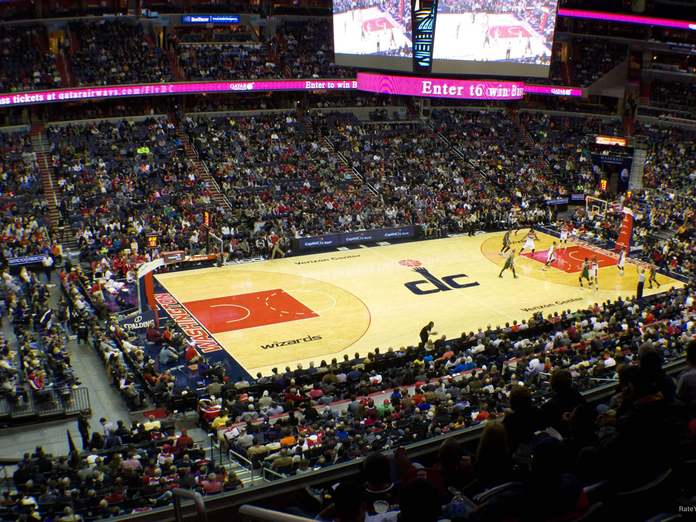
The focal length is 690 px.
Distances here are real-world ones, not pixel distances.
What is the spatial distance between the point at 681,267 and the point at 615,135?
19.7 m

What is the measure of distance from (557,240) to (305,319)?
56.4 feet

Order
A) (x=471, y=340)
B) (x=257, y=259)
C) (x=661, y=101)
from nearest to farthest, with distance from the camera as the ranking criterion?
1. (x=471, y=340)
2. (x=257, y=259)
3. (x=661, y=101)

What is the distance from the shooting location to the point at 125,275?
94.5 feet

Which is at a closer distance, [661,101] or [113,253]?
[113,253]

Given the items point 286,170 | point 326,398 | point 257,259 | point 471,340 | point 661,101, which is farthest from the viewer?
point 661,101

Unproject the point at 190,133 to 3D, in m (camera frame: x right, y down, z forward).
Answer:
(-9.14, -7.42, 40.44)

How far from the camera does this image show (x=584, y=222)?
37.8 metres

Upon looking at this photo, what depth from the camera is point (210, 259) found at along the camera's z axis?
31.6 m

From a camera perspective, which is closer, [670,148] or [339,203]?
[339,203]

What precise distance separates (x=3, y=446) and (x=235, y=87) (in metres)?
29.2

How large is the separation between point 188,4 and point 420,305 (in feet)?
96.0

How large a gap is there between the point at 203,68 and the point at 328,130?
8438 mm

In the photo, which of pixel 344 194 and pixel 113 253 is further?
pixel 344 194

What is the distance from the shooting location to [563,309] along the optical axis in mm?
26335

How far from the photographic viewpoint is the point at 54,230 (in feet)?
103

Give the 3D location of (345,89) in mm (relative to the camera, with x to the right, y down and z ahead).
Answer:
(-154, -11895, 48041)

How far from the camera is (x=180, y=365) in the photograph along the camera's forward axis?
21.2 metres

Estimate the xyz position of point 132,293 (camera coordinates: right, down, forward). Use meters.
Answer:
(-8.40, 1.25, 27.08)

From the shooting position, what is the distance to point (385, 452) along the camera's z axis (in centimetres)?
819

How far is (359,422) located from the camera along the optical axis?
14334mm

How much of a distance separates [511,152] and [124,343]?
32.1 metres

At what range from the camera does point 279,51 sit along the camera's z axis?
149ft
